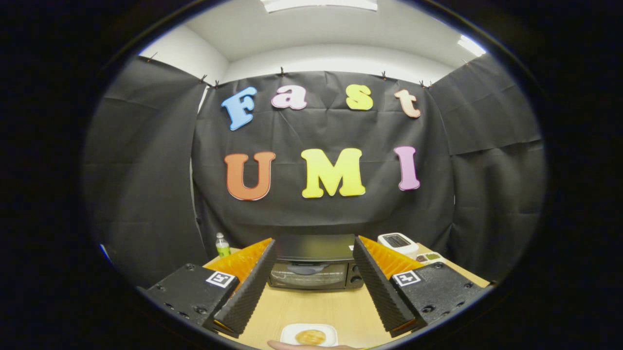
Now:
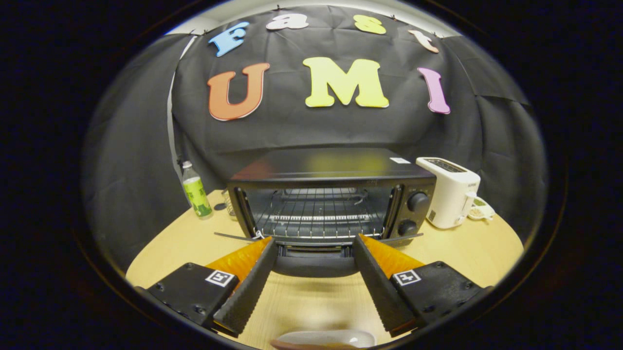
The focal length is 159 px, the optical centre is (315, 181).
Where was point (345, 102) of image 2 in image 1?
[331, 193]
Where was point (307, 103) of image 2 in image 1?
[303, 194]
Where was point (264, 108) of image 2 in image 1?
[272, 195]
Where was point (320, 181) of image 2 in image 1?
[307, 261]
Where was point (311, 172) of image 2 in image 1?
[303, 256]
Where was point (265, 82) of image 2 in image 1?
[272, 171]
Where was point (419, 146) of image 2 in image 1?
[390, 219]
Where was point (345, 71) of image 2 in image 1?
[333, 163]
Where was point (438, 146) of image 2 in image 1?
[408, 215]
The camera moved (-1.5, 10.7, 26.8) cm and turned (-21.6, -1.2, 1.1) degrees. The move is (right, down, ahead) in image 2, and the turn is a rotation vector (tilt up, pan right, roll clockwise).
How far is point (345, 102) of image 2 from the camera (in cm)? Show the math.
In image 1: (331, 193)
Lens distortion: too large to triangulate
Depth by eye ≈ 54.3 cm
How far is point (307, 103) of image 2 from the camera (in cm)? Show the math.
In image 1: (303, 194)
Lens distortion: too large to triangulate
Depth by eye ≈ 54.7 cm
